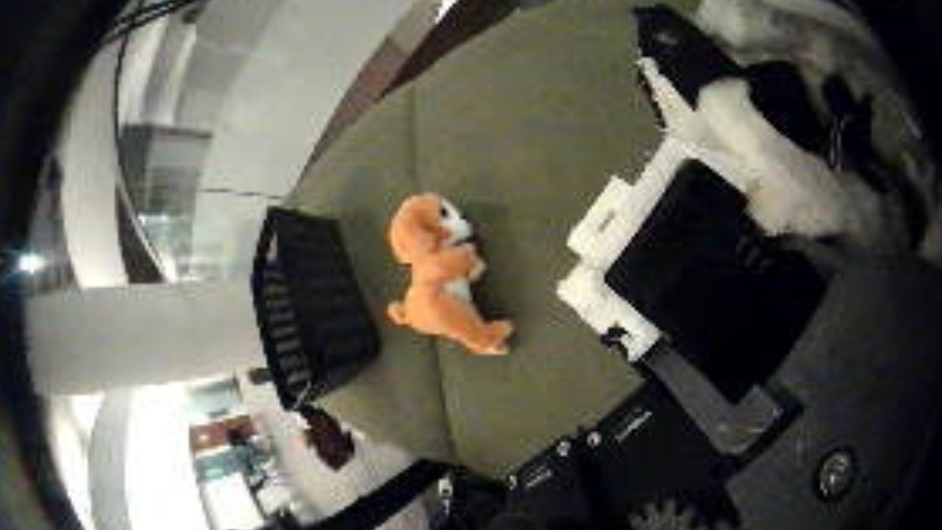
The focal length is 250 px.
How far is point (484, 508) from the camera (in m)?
0.486
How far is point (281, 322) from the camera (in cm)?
52.8
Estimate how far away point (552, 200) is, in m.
0.274
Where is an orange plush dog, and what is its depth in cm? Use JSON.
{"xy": [427, 234], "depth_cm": 25.7}
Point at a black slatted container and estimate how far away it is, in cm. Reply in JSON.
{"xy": [319, 329], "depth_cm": 34.4}
